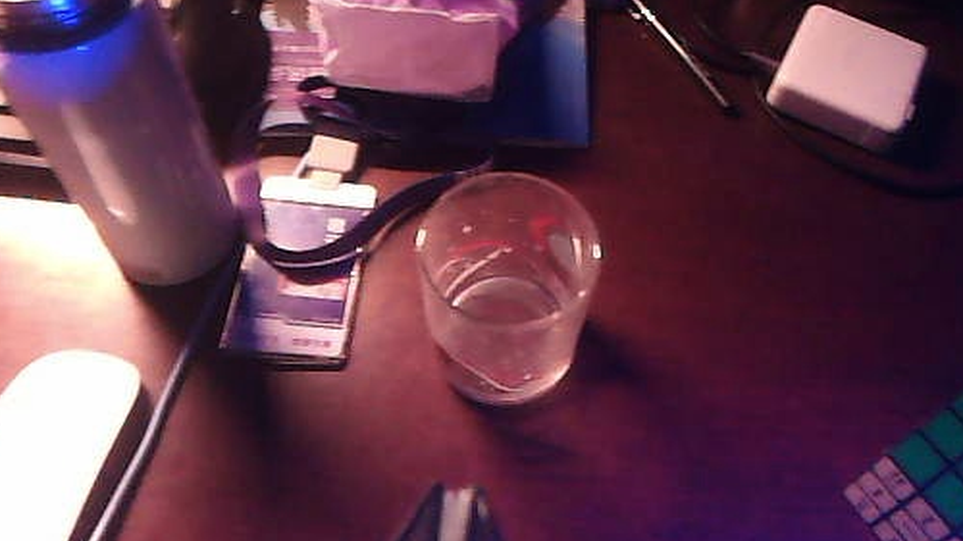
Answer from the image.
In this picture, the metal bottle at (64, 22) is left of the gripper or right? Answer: Left.
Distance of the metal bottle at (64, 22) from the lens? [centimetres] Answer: 30.9cm.
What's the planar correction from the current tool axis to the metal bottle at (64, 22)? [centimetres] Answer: Left by 16.0cm, then down by 3.1cm.
